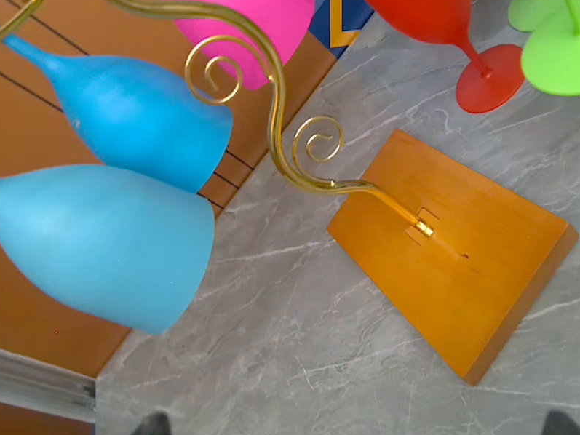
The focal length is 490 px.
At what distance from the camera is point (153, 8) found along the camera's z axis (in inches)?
10.18

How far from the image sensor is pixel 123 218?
0.27m

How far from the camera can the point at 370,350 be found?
416 mm

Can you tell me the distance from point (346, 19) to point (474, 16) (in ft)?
0.80

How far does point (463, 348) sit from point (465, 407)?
0.125ft

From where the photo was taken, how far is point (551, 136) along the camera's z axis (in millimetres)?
360

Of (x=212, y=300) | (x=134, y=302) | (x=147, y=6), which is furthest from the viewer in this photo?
(x=212, y=300)

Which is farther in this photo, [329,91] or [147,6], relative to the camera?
[329,91]

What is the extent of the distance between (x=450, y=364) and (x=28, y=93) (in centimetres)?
56.2

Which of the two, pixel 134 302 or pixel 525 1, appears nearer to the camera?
pixel 134 302

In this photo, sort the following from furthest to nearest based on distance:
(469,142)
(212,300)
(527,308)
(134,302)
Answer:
(212,300) → (469,142) → (527,308) → (134,302)

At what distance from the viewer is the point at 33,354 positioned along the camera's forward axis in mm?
792

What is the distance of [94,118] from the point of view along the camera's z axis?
0.33 meters

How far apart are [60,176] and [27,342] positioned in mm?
593

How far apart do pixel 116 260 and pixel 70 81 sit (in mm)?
128

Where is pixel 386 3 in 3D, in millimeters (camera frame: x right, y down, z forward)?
(75, -154, 355)

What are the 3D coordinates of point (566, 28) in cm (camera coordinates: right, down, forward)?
(16.5, -10.5, 26.2)

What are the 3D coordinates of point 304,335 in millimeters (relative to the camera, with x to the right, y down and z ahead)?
(18, 103, 486)

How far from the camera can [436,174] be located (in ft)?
1.35

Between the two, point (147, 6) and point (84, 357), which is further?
point (84, 357)

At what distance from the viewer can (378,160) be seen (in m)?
0.48

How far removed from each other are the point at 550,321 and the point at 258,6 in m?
0.27

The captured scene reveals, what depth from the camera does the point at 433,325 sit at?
0.35 meters
